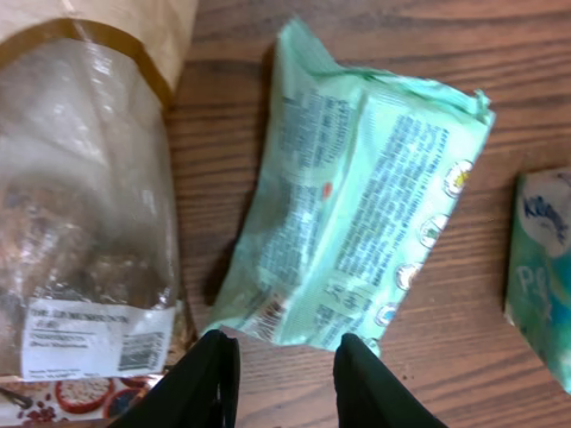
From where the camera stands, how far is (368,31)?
140 mm

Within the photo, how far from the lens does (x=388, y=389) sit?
6.5cm

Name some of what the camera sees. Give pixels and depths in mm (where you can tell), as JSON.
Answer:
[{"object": "bread bag", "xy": [56, 239]}, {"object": "counter", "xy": [519, 49], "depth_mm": 146}]

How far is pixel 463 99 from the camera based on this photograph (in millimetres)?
125

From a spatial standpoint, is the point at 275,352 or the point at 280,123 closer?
the point at 280,123

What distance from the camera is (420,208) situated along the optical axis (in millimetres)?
132

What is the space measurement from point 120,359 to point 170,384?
3.55 inches

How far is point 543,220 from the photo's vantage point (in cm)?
14.7

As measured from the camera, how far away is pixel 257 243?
142 millimetres

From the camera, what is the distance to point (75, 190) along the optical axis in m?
0.125

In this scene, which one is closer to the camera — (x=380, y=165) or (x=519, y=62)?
(x=380, y=165)

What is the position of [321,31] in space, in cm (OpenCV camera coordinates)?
(1.3, -6.6, 14.0)

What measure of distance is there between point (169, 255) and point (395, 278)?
83 mm

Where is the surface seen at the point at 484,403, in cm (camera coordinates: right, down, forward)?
(10.7, 10.2, 20.6)

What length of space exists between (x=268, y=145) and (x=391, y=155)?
0.140 ft

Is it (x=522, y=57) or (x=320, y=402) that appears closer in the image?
(x=522, y=57)

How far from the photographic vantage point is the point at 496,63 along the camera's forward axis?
0.147m
